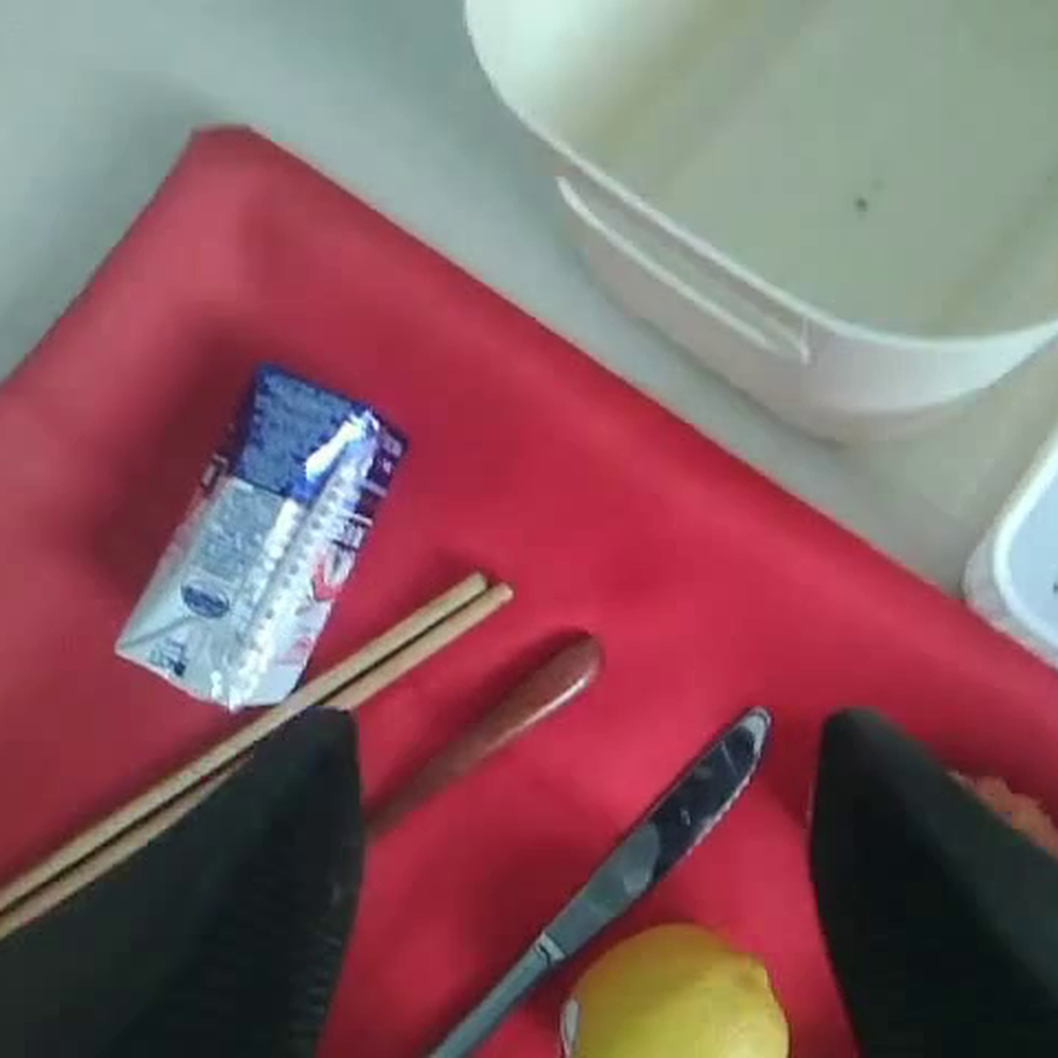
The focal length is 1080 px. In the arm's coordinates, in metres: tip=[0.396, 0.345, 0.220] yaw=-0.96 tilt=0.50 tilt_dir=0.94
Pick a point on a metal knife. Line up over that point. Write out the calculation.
Metal knife: pixel (704, 794)
Spot straight below the gripper: (698, 672)
Gap right in the image ≈ 0.002 m
Gap up in the image ≈ -0.038 m
Image right, in the arm's axes = (cos(yaw), sin(yaw)) = (cos(-0.96), sin(-0.96)) = (0.574, -0.819)
Image up, in the arm's axes = (-sin(yaw), cos(yaw)) = (0.819, 0.574)
Move = gap right × image right + gap up × image up = 0.002 × (0.574, -0.819) + (-0.038) × (0.819, 0.574) = (-0.030, -0.023) m
New position = tip + move = (0.396, 0.345) + (-0.030, -0.023) = (0.366, 0.322) m
Distance to move = √((-0.030)² + (-0.023)²) = 0.038 m
Lined up before moving (within 0.02 m)? 0.038 ≥ 0.02, so no
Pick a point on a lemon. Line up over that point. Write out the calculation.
Lemon: pixel (668, 992)
Spot straight below the gripper: (698, 672)
Gap right in the image ≈ -0.005 m
Gap up in the image ≈ -0.083 m
Image right, in the arm's axes = (cos(yaw), sin(yaw)) = (cos(-0.96), sin(-0.96)) = (0.574, -0.819)
Image up, in the arm's axes = (-sin(yaw), cos(yaw)) = (0.819, 0.574)
Move = gap right × image right + gap up × image up = -0.005 × (0.574, -0.819) + (-0.083) × (0.819, 0.574) = (-0.071, -0.044) m
New position = tip + move = (0.396, 0.345) + (-0.071, -0.044) = (0.325, 0.301) m
Distance to move = √((-0.071)² + (-0.044)²) = 0.084 m
Lined up before moving (within 0.02 m)? 0.084 ≥ 0.02, so no
